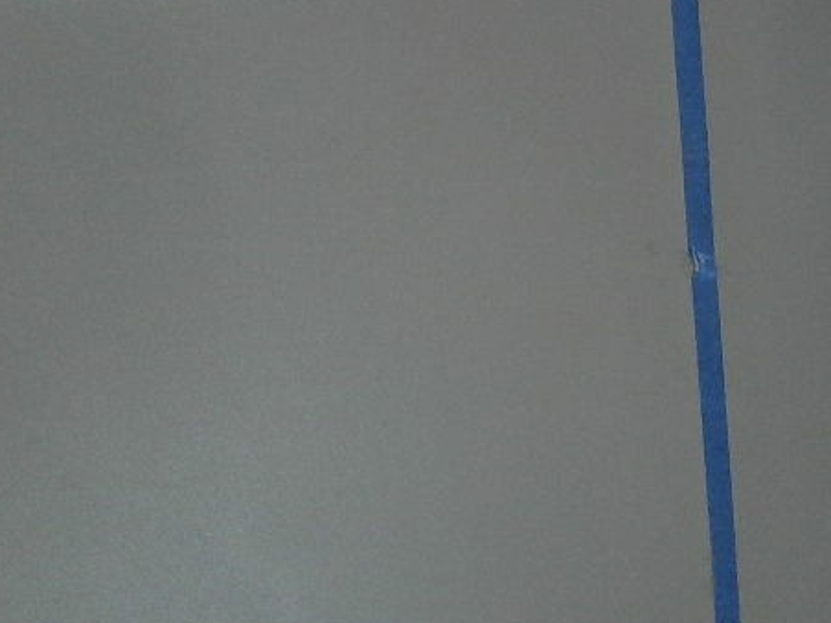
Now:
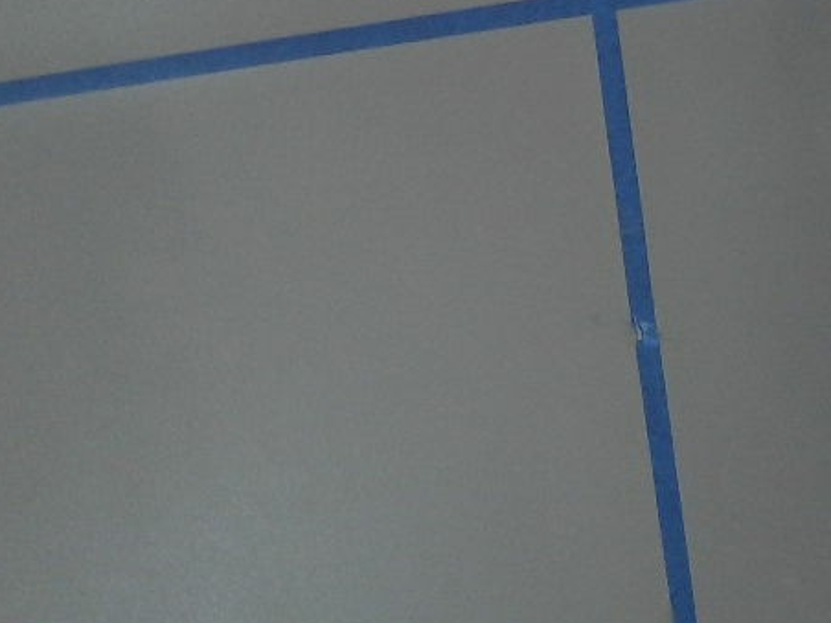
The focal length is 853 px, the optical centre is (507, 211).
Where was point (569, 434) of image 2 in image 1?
[613, 366]
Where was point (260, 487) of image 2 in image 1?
[288, 404]
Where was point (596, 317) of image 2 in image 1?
[650, 245]
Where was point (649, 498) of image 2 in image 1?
[693, 436]
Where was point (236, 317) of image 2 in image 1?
[271, 226]
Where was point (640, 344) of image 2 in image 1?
[697, 276]
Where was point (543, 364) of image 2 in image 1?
[591, 292]
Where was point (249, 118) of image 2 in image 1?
[294, 15]
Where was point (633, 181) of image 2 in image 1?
[699, 103]
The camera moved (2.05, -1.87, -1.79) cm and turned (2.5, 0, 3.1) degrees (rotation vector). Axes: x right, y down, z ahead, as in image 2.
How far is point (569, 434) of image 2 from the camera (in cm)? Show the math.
Match in image 1: (613, 366)
Lens distortion: small
Corrected for the turn = (613, 366) rotated by (-2.5, 0, -3.1) degrees = (623, 399)
Shift in x = 623 - 569 = 54 px
Pixels from centre = 623 - 507 = 116 px
Depth = (focal length * move right - pixels from centre * move ahead) / shift = (853 * 2.05 - 116 * (-1.79)) / 54 = (1748.65 - (-207.64)) / 54 = 1956.29 / 54 = 36.2 cm
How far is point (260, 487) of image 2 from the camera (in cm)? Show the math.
Match in image 1: (288, 404)
Lens distortion: small
Corrected for the turn = (288, 404) rotated by (-2.5, 0, -3.1) degrees = (297, 455)
Shift in x = 297 - 260 = 37 px
Pixels from centre = 297 - 507 = -210 px
Depth = (focal length * move right - pixels from centre * move ahead) / shift = (853 * 2.05 - (-210) * (-1.79)) / 37 = (1748.65 - 375.9) / 37 = 1372.75 / 37 = 37.1 cm
